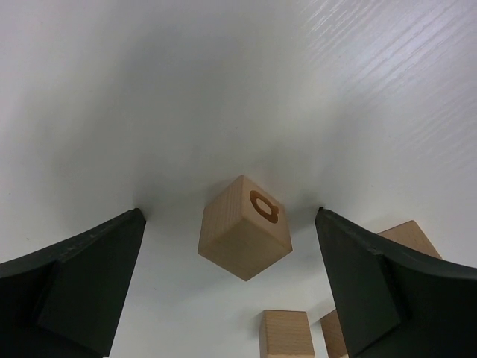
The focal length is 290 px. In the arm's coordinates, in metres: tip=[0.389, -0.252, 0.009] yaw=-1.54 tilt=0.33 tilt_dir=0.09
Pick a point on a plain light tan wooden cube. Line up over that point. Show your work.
Plain light tan wooden cube: at (244, 233)
Going straight down, the gripper lands at: (228, 215)
Error right in the picture ≈ 0.008 m
Error up in the picture ≈ 0.015 m (as if seen from straight overhead; perspective puts the point's pixel below the landing spot)
Picture right, in the arm's axes = (cos(yaw), sin(yaw)) = (cos(-1.54), sin(-1.54)) = (0.031, -1.000)
Picture up, in the arm's axes = (-sin(yaw), cos(yaw)) = (1.000, 0.031)
Move = error right × picture right + error up × picture up = 0.008 × (0.031, -1.000) + 0.015 × (1.000, 0.031) = (0.015, -0.008) m
New position = tip + move = (0.389, -0.252) + (0.015, -0.008) = (0.404, -0.260) m
Distance to move = √(0.015² + (-0.008)²) = 0.017 m
Lined up before moving (within 0.02 m)? 0.017 < 0.02, so yes
